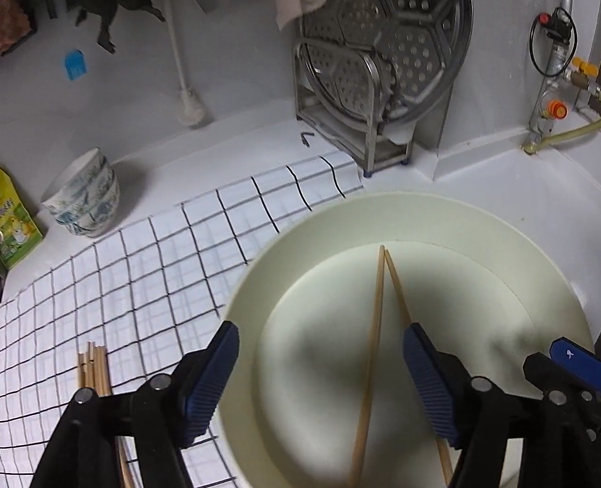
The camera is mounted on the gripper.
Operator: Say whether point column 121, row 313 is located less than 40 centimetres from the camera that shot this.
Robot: yes
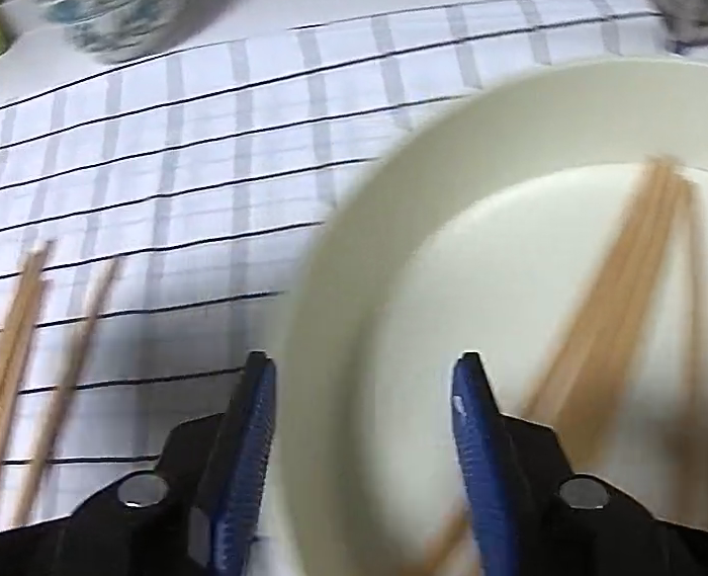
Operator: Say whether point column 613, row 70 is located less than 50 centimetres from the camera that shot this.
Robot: yes
